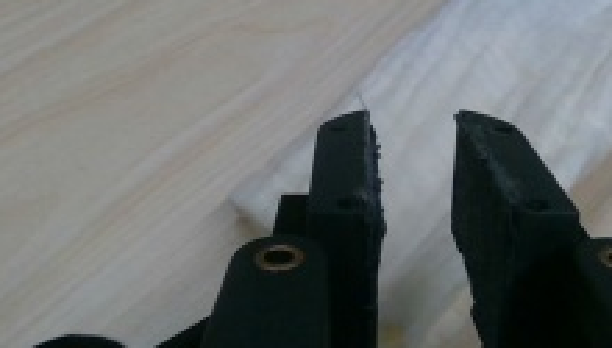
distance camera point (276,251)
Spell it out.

seventy-seven millimetres

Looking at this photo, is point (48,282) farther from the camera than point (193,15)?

no

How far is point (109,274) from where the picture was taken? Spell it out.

one hundred seventy-one millimetres

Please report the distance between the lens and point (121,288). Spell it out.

one hundred sixty-nine millimetres

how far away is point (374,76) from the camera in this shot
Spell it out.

one hundred eighty-six millimetres

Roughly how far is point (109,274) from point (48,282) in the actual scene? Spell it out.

sixteen millimetres

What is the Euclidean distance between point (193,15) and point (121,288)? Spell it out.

ninety-nine millimetres

